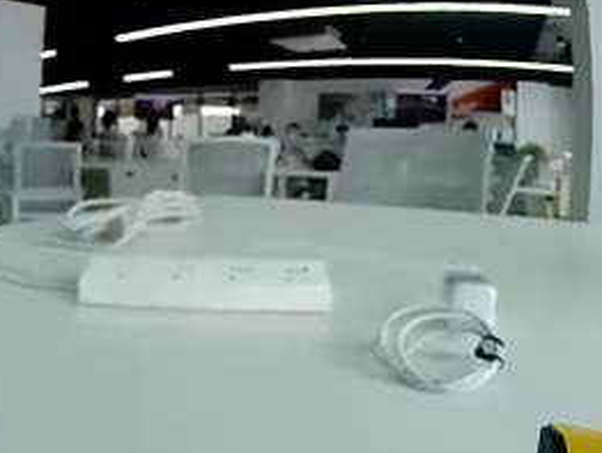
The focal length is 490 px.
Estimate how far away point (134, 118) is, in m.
5.134
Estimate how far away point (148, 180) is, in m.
3.376
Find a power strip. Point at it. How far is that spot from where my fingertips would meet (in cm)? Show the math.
Where the fingertips would meet: pixel (299, 424), depth ≈ 12.8 cm
Power strip: pixel (113, 279), depth ≈ 38.4 cm
Ahead = object depth - fingertip depth = 38.4 - 12.8 = 25.6 cm
Right of the fingertips ≈ -13.0 cm
Down from the fingertips ≈ -1.2 cm
Straight-line distance = sqrt(ahead^2 + right^2 + down^2) = sqrt(25.6^2 + (-13.0)^2 + (-1.2)^2) = 28.7 cm
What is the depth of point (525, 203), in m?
2.344
